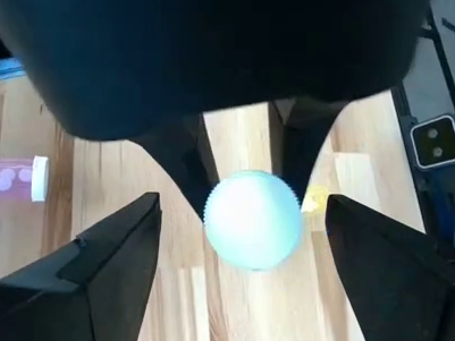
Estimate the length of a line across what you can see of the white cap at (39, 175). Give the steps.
Real span ≈ 2.6 cm
Opposite edges: (39, 156), (39, 201)
Span in pixels = 201 − 156 = 45 px
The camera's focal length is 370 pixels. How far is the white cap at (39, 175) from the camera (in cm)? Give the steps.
Depth = focal length × real span / span in pixels = 370 × 2.6 / 45 = 21.4 cm
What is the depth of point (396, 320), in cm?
7.4
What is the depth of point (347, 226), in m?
0.093
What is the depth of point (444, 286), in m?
0.061
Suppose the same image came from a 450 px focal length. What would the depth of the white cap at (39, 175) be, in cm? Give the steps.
Depth = focal length × real span / span in pixels = 450 × 2.6 / 45 = 26.0 cm
